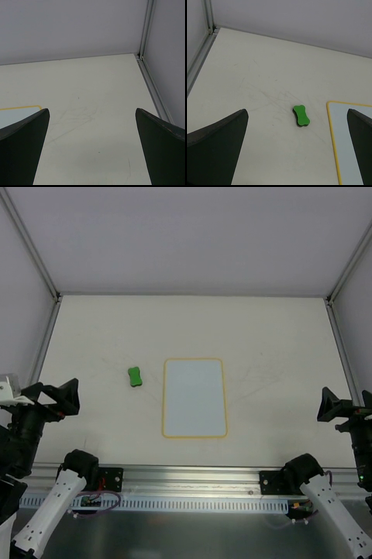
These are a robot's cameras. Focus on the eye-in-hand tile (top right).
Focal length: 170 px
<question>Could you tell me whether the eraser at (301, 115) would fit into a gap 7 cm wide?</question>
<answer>Yes.</answer>
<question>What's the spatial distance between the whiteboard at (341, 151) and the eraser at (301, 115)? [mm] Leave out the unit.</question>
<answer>164</answer>
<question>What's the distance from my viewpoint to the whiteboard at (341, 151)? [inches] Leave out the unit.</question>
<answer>20.6</answer>
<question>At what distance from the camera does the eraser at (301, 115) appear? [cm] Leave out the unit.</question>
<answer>55.1</answer>
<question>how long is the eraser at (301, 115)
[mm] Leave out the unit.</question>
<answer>72</answer>
